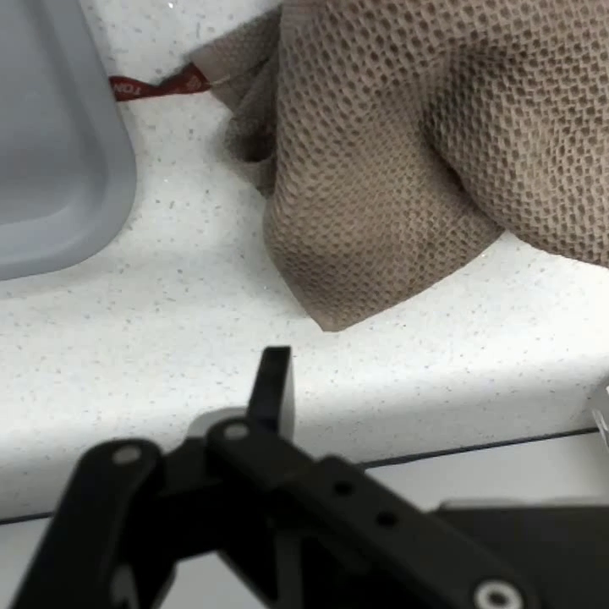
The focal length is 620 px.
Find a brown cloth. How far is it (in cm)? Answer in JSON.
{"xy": [449, 121], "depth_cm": 26.1}
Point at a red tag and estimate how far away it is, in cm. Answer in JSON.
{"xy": [186, 83], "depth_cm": 25.3}
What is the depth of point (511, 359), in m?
0.412
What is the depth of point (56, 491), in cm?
42.0
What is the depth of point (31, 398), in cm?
36.3
